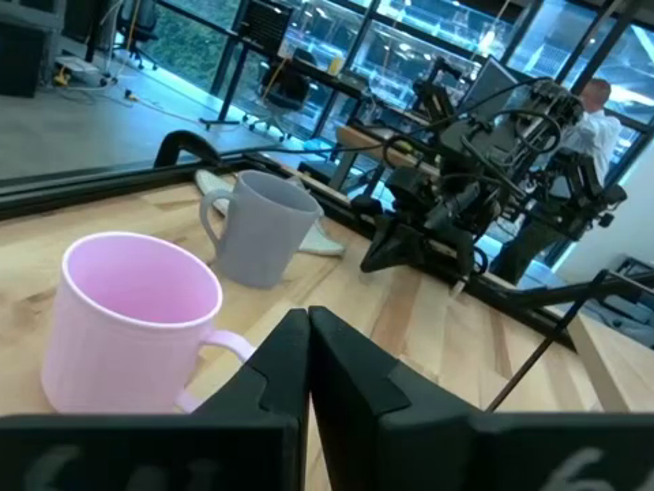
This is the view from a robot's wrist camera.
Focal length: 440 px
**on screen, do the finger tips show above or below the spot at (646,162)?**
below

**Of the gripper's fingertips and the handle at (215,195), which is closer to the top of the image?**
the handle at (215,195)

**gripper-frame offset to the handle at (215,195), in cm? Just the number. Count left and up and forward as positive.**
(5.9, -4.2, 32.5)

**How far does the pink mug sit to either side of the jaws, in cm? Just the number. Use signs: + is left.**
9.0

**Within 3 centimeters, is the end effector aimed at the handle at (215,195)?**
no

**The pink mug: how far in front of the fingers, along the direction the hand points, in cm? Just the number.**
15.3

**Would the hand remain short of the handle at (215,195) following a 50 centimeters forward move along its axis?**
no

